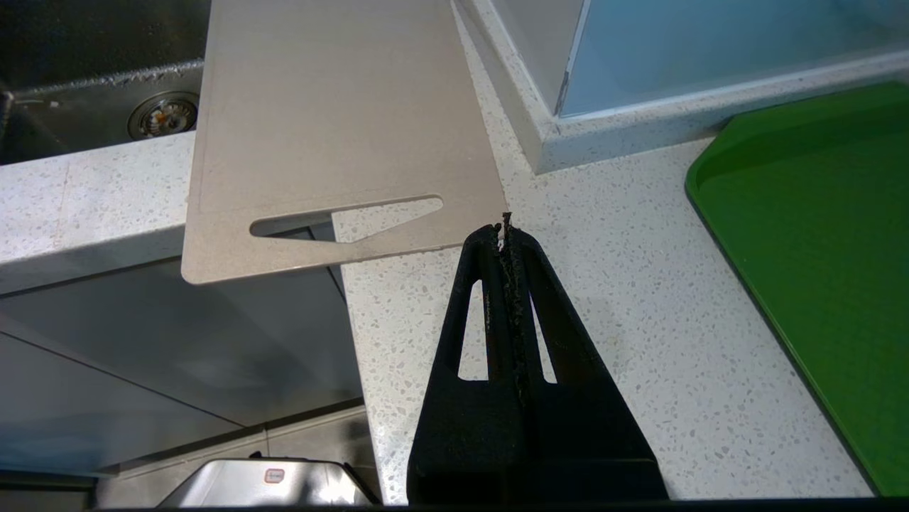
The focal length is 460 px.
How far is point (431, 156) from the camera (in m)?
0.377
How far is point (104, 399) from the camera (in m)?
0.657
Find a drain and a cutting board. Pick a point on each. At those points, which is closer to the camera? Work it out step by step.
Drain: pixel (165, 114), depth ~ 72.5 cm
Cutting board: pixel (342, 129), depth ~ 38.8 cm
Comparison: 38.8 < 72.5
Closer: cutting board
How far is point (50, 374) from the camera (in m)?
0.545
